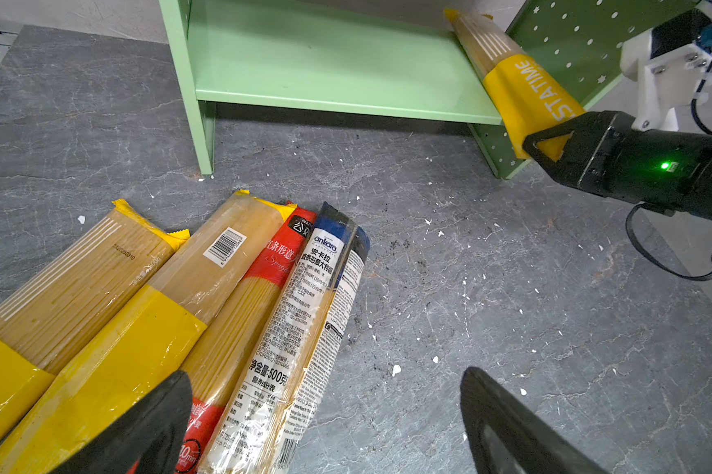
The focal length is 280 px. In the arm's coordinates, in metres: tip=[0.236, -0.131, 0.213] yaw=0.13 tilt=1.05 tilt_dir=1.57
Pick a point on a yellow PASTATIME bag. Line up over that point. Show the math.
Yellow PASTATIME bag: pixel (140, 348)
Where the gripper would land: (281, 408)
Offset right in the picture ≈ -0.121 m
Offset up in the picture ≈ 0.042 m
Picture right, in the arm's axes = (cos(yaw), sin(yaw)) = (cos(0.13), sin(0.13)) = (0.992, 0.130)
Picture up, in the arm's axes = (-sin(yaw), cos(yaw)) = (-0.130, 0.992)
Move = offset right · picture right + offset up · picture up = -0.121 · (0.992, 0.130) + 0.042 · (-0.130, 0.992) = (-0.125, 0.026) m
Goal = tip + move = (0.236, -0.131) + (-0.125, 0.026) = (0.111, -0.105) m
Distance to move = √((-0.125)² + 0.026²) = 0.128 m
Lined up before the move (within 0.02 m)? 0.128 ≥ 0.02, so no
